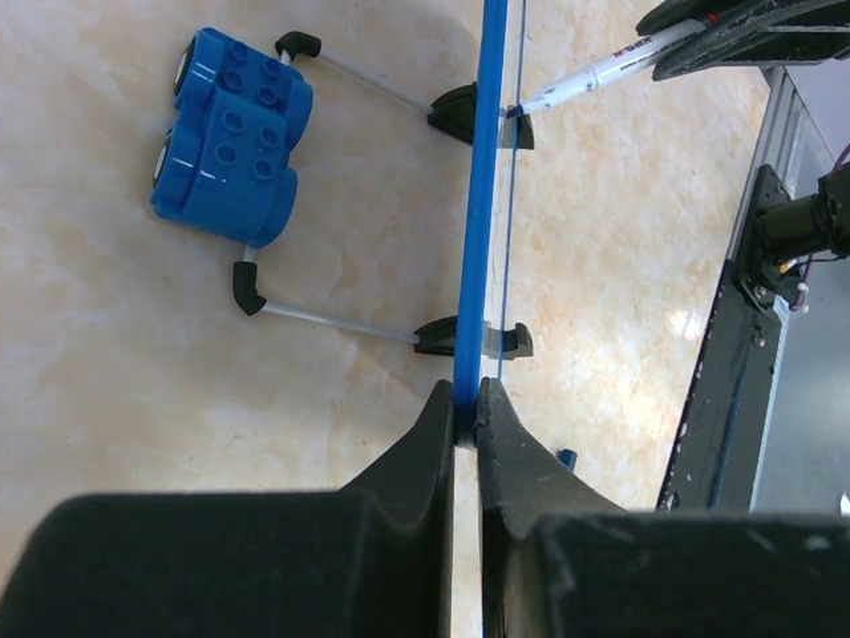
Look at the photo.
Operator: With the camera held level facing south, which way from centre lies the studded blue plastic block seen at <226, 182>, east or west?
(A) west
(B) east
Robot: (B) east
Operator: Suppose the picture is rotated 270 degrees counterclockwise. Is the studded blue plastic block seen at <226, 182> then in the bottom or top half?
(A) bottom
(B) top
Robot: (B) top
